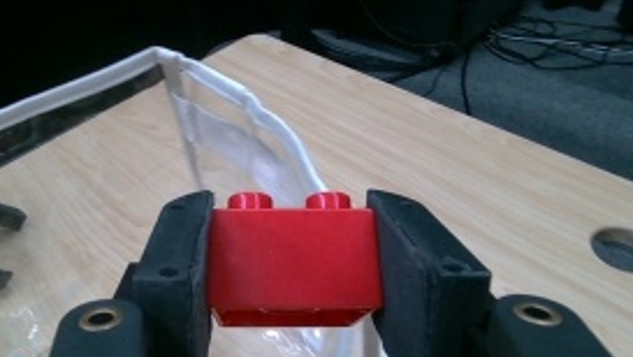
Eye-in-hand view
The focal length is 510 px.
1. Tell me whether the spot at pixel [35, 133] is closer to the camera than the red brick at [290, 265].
no
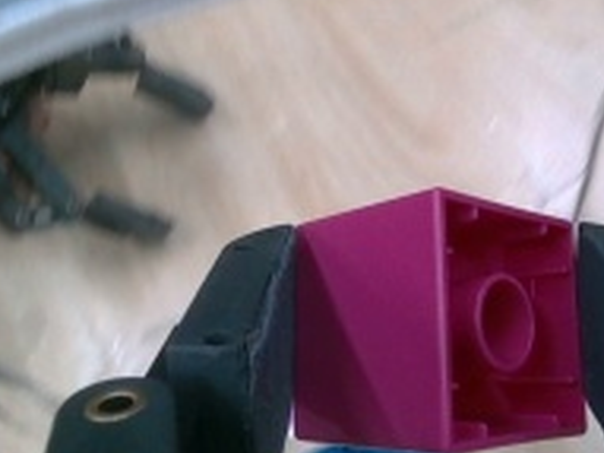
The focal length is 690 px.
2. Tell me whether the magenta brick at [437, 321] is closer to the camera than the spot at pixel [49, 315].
yes
